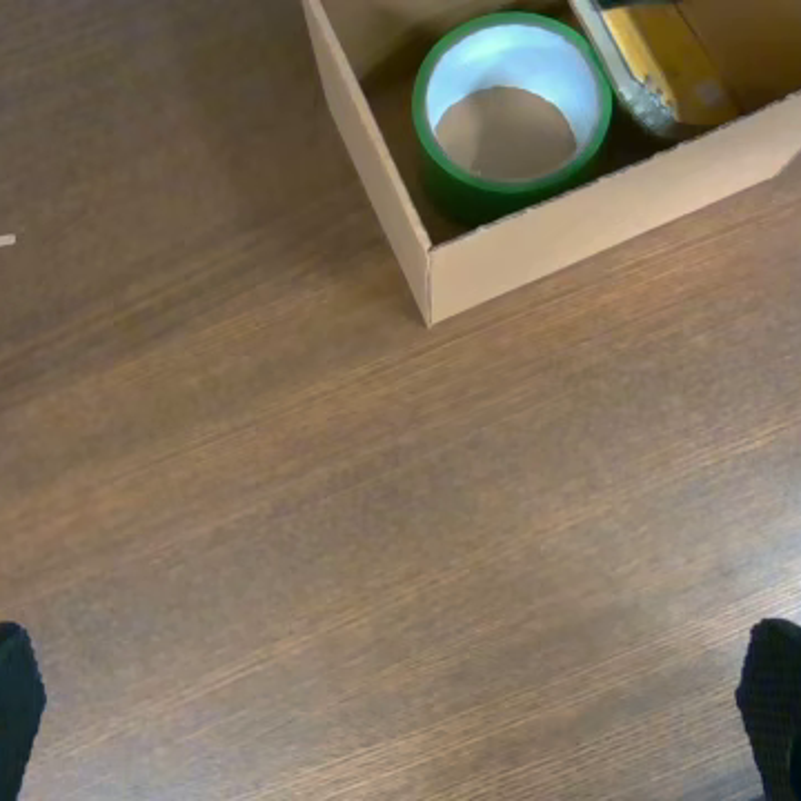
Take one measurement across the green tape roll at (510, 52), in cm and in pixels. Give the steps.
True size ≈ 8.6 cm
Edge pixels: (420, 145), (602, 72)
Size in pixels = √((602 - 420)² + (145 - 72)²) = 196 px
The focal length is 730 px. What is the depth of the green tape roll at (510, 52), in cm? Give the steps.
Distance = focal length × true size / size in pixels = 730 × 8.6 / 196 = 32.0 cm
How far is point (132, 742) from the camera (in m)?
0.338
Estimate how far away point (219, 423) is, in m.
0.361
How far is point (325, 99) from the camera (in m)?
0.385
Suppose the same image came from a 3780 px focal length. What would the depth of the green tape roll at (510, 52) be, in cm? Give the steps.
Distance = focal length × true size / size in pixels = 3780 × 8.6 / 196 = 165.9 cm
